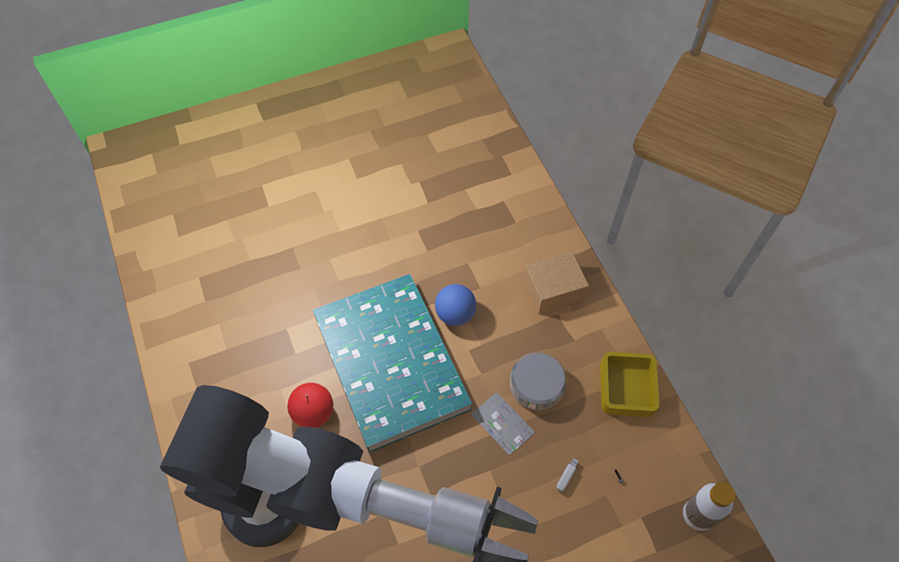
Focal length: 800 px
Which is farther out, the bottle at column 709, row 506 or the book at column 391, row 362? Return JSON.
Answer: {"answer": "book"}
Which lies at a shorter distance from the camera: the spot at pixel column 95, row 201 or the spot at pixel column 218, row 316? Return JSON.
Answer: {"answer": "spot at pixel column 218, row 316"}
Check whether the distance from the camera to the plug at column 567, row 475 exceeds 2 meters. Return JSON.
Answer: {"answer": false}
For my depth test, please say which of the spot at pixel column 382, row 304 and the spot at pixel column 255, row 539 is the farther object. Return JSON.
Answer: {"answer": "spot at pixel column 382, row 304"}
